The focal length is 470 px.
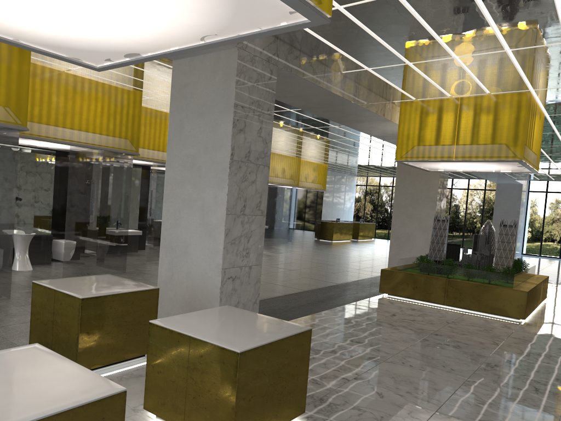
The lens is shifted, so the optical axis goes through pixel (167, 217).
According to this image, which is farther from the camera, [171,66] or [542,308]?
[542,308]

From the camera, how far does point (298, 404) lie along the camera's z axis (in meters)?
5.58

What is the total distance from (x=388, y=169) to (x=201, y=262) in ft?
107

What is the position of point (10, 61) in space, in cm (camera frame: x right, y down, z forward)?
(-339, -338, 1015)

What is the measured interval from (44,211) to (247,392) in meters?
11.9

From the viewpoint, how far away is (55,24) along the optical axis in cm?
440

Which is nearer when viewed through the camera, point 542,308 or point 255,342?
point 255,342

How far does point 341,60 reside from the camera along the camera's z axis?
10.4 m

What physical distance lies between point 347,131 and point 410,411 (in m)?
15.8

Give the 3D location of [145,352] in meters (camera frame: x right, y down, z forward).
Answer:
(-0.35, 2.13, 7.38)

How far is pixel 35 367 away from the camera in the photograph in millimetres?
3802

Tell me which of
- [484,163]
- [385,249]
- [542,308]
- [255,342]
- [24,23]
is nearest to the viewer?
[24,23]

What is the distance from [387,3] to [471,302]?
9.31m

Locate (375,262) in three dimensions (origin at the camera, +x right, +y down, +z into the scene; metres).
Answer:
(10.65, 2.29, 23.94)

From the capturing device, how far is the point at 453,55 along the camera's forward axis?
381 inches

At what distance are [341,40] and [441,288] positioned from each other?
8199 millimetres

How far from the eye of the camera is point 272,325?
5.65 m

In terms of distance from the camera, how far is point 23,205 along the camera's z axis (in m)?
14.9

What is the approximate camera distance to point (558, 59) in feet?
30.6

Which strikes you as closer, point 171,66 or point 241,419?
point 241,419

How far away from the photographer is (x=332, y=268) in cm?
2033

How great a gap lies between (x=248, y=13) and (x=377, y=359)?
6853mm

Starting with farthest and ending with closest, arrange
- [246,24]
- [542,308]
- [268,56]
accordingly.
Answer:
1. [542,308]
2. [268,56]
3. [246,24]
